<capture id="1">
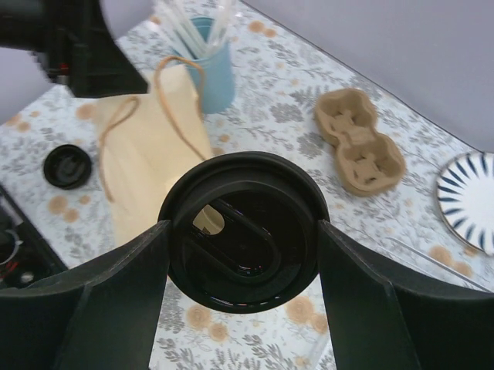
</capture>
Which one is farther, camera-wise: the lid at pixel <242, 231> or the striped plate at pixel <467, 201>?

striped plate

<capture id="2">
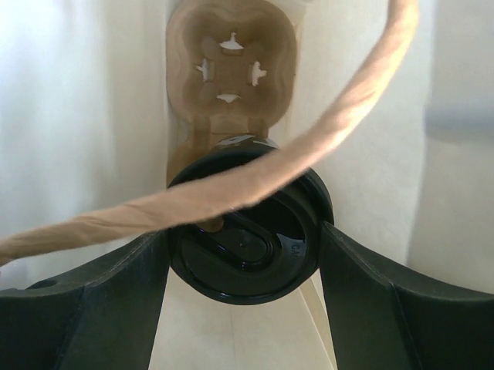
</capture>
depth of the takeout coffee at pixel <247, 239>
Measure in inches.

5.5

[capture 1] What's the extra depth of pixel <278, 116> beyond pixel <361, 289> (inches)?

22.1

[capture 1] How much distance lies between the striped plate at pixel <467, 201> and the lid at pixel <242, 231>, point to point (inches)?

22.9

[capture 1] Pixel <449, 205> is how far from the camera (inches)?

21.8

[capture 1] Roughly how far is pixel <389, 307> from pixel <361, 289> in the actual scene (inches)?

0.7

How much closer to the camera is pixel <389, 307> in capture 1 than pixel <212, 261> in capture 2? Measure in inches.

2.9

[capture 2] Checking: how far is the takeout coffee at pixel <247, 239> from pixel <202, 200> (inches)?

1.1

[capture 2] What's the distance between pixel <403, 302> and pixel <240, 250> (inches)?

3.4

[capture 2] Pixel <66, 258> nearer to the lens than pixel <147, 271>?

No.

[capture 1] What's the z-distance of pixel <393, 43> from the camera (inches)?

23.2

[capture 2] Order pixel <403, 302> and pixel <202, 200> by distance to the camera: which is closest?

pixel <403, 302>

